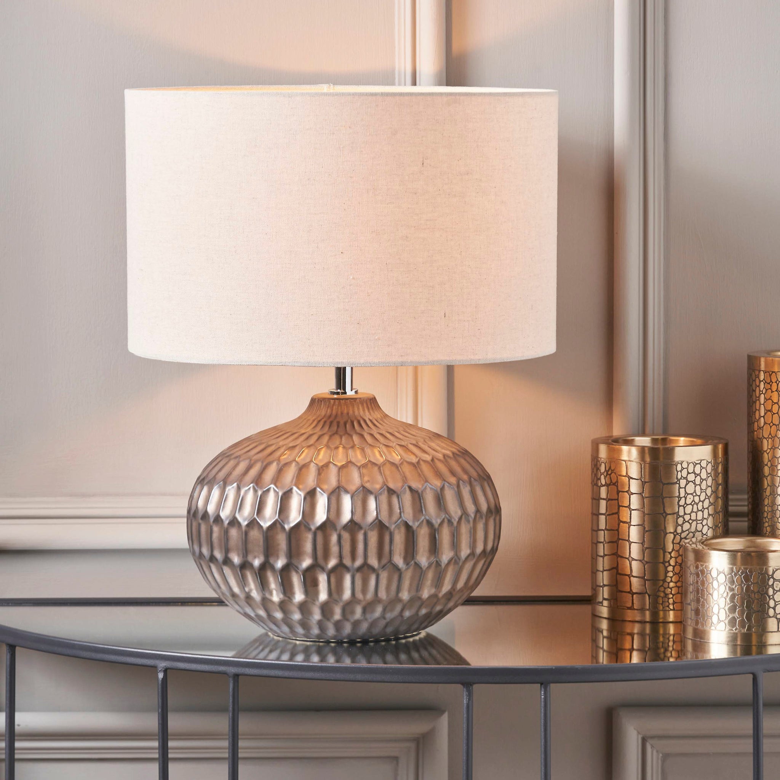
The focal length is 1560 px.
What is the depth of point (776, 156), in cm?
152.9
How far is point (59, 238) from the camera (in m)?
1.542
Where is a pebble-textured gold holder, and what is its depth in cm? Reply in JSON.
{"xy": [652, 518], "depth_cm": 138.4}
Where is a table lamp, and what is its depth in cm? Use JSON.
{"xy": [344, 299], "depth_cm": 119.9}
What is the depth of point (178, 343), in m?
1.238
